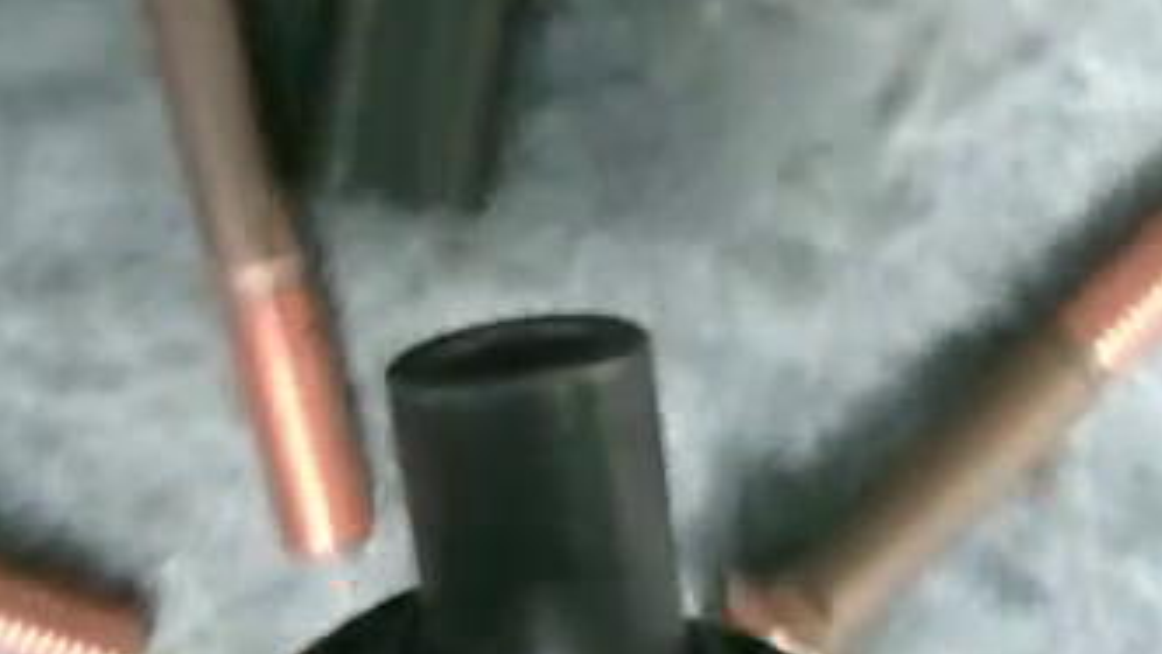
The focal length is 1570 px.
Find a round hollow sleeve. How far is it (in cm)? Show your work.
Pixel: (558, 652)
Endpoints: (424, 610), (677, 574)
Span in pixels = √((677 − 424)² + (610 − 574)²) = 256 px
True span ≈ 1.8 cm
Depth = focal length × true span ÷ span in pixels = 1570 × 1.8 ÷ 256 = 11.0 cm
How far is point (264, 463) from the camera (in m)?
0.151
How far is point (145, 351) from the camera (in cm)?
15.4
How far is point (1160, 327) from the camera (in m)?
0.155
